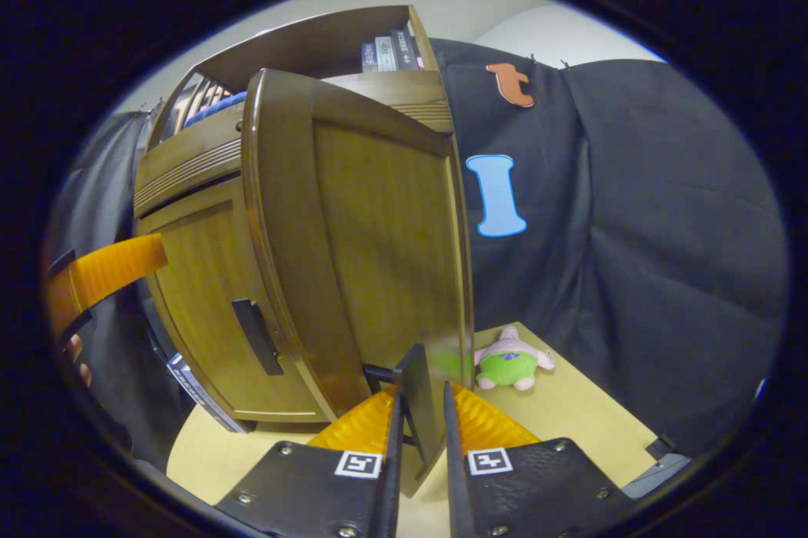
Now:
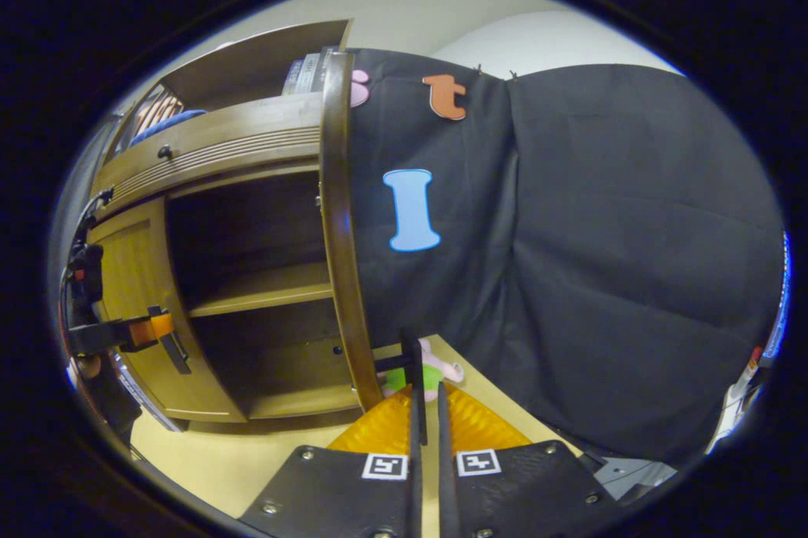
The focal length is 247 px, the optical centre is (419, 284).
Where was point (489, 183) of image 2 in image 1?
[565, 170]
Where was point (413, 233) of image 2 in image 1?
[499, 218]
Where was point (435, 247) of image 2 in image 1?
[521, 232]
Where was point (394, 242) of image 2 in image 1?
[482, 228]
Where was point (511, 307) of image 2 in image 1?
[587, 294]
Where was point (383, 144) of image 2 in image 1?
[461, 130]
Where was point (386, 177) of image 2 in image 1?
[470, 162]
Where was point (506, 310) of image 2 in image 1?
[582, 297]
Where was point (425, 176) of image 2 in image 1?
[507, 161]
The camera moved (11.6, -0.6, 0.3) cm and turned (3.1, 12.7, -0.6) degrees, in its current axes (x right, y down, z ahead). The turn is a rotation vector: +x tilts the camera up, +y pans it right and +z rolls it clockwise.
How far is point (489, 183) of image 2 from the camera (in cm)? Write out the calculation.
Same point in image 1: (565, 170)
Lens distortion: too large to triangulate
Estimated depth ≈ 84.5 cm
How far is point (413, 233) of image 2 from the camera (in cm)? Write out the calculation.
Same point in image 1: (499, 218)
Lens distortion: too large to triangulate
Estimated depth ≈ 81.6 cm
